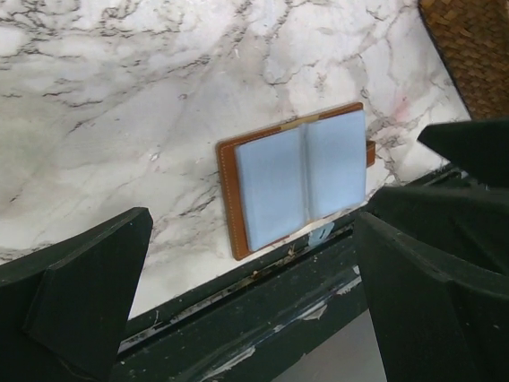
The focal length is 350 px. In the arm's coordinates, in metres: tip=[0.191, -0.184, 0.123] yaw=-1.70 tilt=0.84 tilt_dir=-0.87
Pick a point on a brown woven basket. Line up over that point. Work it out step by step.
Brown woven basket: pixel (482, 4)
Going straight down, the gripper lands at: (154, 167)
Offset right in the picture ≈ 0.284 m
Offset up in the picture ≈ 0.118 m
Picture right, in the arm's axes = (cos(yaw), sin(yaw)) = (cos(-1.70), sin(-1.70)) = (-0.129, -0.992)
Picture up, in the arm's axes = (-sin(yaw), cos(yaw)) = (0.992, -0.129)
Move = offset right × picture right + offset up × picture up = 0.284 × (-0.129, -0.992) + 0.118 × (0.992, -0.129) = (0.080, -0.297) m
Goal = tip + move = (0.191, -0.184) + (0.080, -0.297) = (0.271, -0.481) m
Length of the move = √(0.080² + (-0.297)²) = 0.308 m
Already lined up (within 0.02 m)? 0.308 ≥ 0.02, so no
